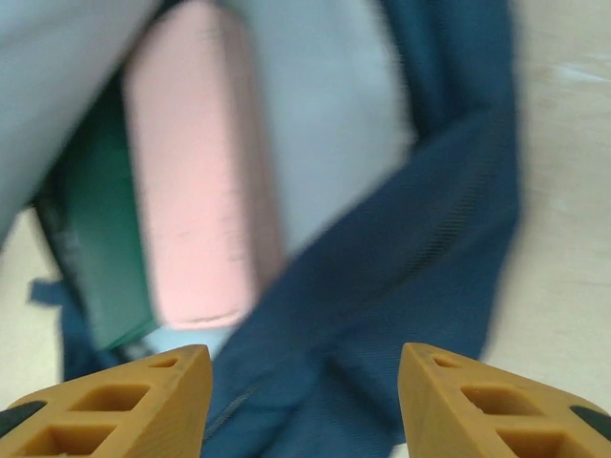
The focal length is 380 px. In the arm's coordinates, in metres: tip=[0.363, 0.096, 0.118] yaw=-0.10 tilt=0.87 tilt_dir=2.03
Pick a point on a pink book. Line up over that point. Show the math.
Pink book: pixel (196, 191)
Spot straight below the gripper: (408, 344)
Error right in the image ~ -0.084 m
Error up in the image ~ 0.071 m
Image right, in the arm's axes = (cos(yaw), sin(yaw)) = (cos(-0.10), sin(-0.10)) = (0.995, -0.100)
Image up, in the arm's axes = (-sin(yaw), cos(yaw)) = (0.100, 0.995)
Move = error right * image right + error up * image up = -0.084 * (0.995, -0.100) + 0.071 * (0.100, 0.995) = (-0.076, 0.079) m
Target = tip + move = (0.363, 0.096) + (-0.076, 0.079) = (0.287, 0.175) m
Length of the move = sqrt((-0.076)**2 + 0.079**2) = 0.110 m
Lined up already (within 0.02 m)? 0.110 >= 0.02, so no
